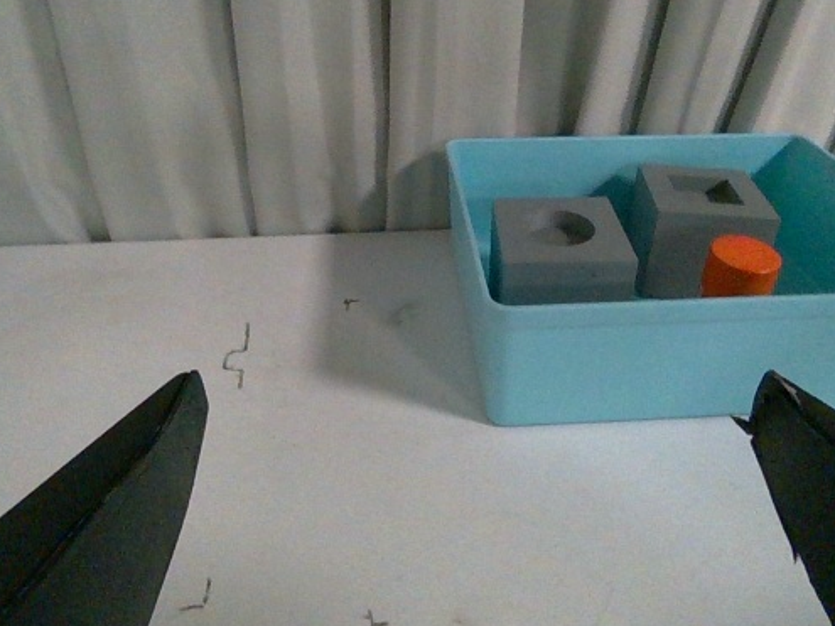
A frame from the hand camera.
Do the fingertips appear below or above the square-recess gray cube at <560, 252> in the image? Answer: Below
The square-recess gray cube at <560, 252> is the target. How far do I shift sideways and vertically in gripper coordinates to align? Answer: 0.096 m right, 0.164 m down
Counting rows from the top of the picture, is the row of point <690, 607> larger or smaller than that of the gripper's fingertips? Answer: Larger
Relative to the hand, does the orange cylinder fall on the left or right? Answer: Right
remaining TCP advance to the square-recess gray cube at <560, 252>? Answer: 0.307 m
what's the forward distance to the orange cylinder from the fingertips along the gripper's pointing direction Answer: 0.291 m
